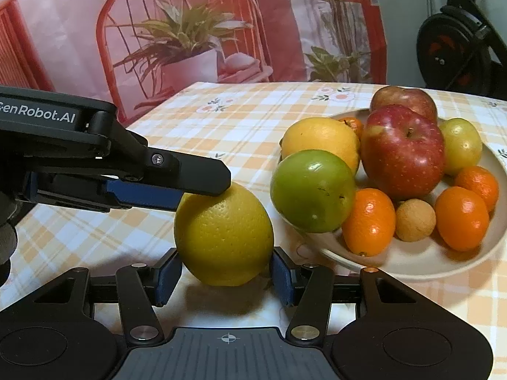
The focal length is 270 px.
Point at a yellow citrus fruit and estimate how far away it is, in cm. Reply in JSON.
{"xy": [224, 239], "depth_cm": 12.1}
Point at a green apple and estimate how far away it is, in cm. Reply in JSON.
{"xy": [312, 184], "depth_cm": 13.3}
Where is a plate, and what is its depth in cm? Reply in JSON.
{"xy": [428, 258], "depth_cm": 13.0}
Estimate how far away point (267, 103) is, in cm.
39.0
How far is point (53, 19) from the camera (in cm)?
42.4
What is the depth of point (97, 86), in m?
0.551
